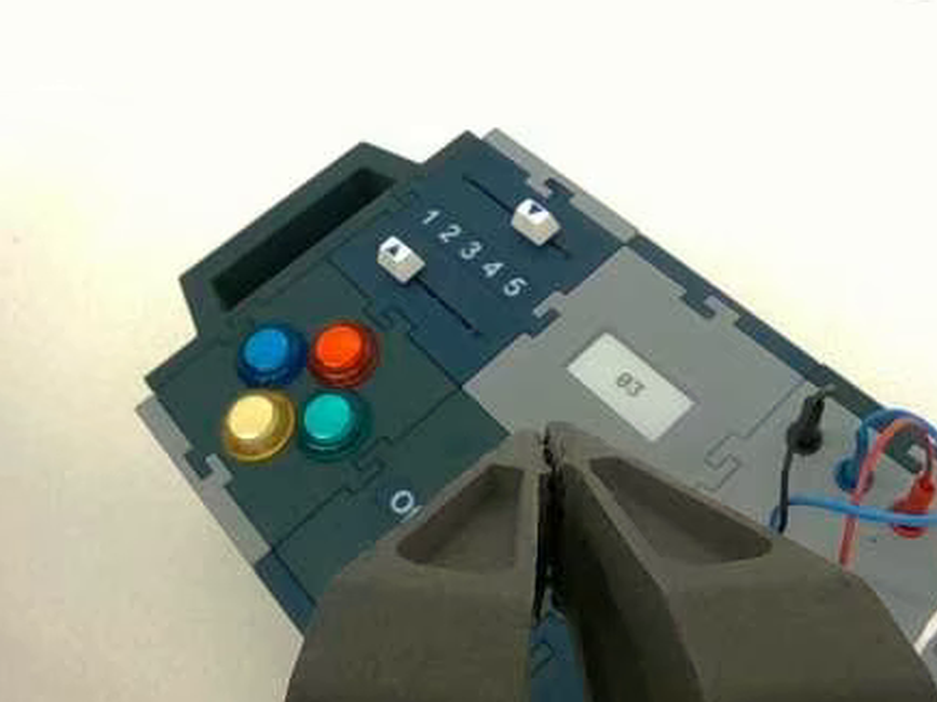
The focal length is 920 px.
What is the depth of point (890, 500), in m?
0.333
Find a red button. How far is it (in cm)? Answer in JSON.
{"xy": [344, 351], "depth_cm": 39.4}
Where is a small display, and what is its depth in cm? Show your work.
Pixel: (629, 387)
Edge pixels: (587, 351), (673, 422)
Size in the image = √((673 − 587)² + (422 − 351)²) = 112 px
Actual size ≈ 4.6 cm
Depth = focal length × actual size / size in the image = 920 × 4.6 / 112 = 37.8 cm
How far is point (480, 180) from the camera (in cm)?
44.3
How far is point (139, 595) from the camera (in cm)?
45.1
